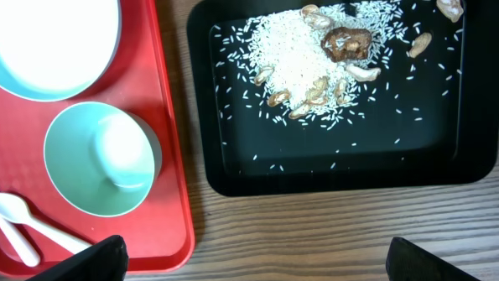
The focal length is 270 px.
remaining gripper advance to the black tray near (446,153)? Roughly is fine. ~18 cm
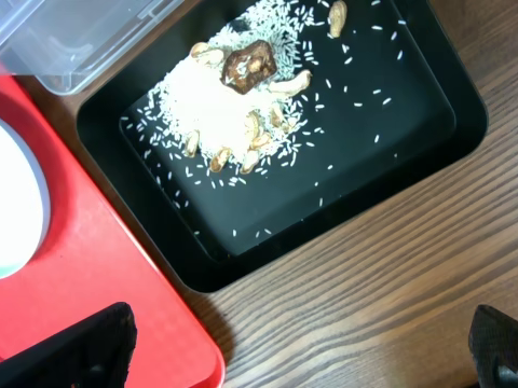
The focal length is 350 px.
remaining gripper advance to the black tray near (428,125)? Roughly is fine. ~20 cm
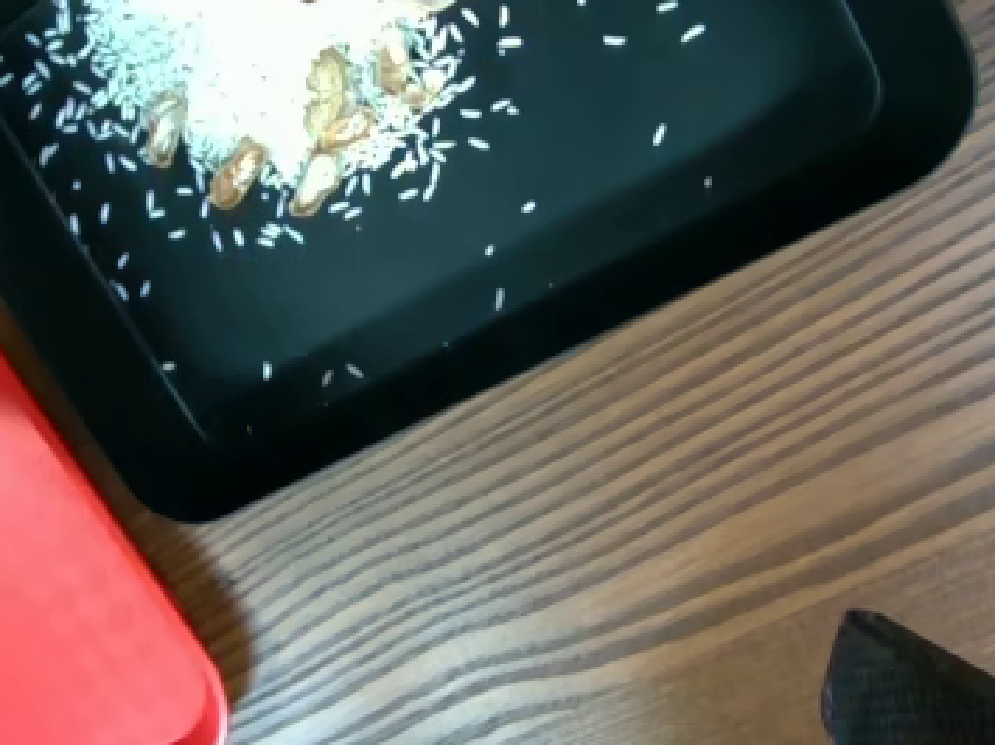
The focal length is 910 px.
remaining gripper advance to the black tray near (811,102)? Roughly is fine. ~19 cm
